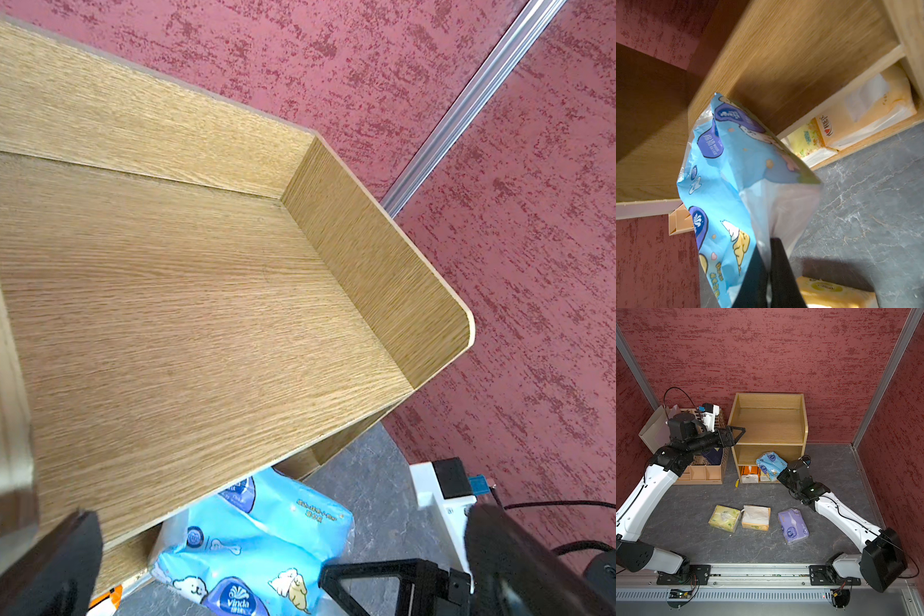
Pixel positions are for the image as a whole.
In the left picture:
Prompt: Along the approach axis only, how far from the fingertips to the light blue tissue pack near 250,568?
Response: ~109 mm.

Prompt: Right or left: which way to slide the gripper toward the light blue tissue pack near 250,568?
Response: Left.

